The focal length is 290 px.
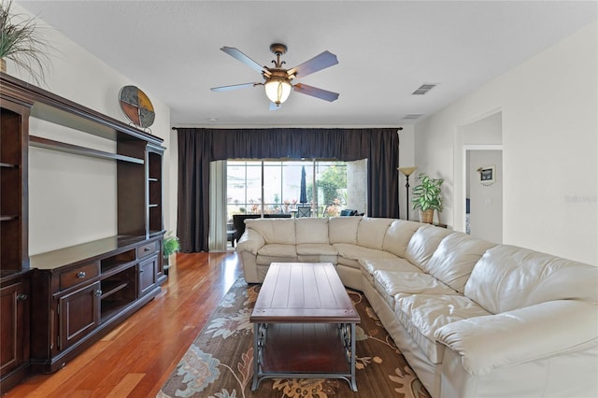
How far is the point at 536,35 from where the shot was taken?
2.65 meters

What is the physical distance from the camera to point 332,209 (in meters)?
6.44

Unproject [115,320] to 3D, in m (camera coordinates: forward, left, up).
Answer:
(2.72, 1.70, -1.13)

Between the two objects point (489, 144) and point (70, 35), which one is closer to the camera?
point (70, 35)

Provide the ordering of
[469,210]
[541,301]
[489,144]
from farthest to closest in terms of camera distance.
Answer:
[469,210]
[489,144]
[541,301]

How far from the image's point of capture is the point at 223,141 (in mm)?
6070

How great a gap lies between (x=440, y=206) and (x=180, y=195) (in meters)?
4.99

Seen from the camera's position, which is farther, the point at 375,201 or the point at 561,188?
the point at 375,201

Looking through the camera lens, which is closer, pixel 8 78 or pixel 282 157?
pixel 8 78

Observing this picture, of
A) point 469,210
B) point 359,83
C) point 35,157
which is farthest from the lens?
point 469,210

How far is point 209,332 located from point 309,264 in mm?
1226

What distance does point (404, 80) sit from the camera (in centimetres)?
374

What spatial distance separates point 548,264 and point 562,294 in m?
0.29

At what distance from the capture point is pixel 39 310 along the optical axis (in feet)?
6.62

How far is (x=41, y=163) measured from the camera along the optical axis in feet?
8.25

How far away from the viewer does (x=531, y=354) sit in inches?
52.4

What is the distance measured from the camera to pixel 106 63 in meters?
3.25

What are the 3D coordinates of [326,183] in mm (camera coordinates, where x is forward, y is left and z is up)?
(6398, -601, 336)

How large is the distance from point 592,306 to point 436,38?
7.78 ft

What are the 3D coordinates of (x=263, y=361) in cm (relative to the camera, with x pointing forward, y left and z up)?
(204, 25, -113)

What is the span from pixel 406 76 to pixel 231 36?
214cm

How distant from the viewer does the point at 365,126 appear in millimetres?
6160

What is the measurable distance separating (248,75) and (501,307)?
3.33m
